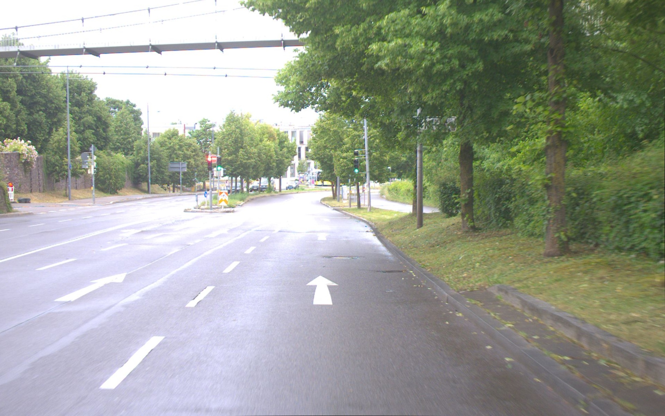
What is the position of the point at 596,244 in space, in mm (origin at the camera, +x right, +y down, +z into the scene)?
(3936, 600, 17520)

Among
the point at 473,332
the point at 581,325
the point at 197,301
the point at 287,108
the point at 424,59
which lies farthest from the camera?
the point at 287,108

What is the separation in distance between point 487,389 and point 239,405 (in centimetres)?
200

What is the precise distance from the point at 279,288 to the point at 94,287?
2.79 m

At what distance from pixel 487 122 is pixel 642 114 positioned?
14.9 meters

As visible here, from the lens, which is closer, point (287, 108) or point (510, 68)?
point (510, 68)

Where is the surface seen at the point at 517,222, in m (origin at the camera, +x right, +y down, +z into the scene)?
(3.97, 0.39, 25.19)

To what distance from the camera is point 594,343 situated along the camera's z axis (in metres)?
9.89

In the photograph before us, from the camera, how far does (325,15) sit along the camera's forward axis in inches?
979

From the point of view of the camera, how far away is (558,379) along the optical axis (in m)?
8.99

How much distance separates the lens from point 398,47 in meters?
26.0

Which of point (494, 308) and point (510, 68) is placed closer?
point (494, 308)

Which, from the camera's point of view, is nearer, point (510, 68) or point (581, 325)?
point (581, 325)

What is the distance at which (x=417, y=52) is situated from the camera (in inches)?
876

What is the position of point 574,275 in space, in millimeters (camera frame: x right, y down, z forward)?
(2976, 862, 14440)

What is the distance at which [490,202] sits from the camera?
27.7 m

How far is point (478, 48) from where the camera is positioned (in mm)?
22822

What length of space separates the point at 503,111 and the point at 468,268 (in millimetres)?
4936

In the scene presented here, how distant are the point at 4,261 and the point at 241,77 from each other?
1062 inches

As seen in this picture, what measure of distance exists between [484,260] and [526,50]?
507 centimetres

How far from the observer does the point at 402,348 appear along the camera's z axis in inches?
456

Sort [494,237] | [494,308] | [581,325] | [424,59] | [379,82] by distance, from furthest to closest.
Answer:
[379,82]
[494,237]
[424,59]
[494,308]
[581,325]

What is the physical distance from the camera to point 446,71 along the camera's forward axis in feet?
72.4
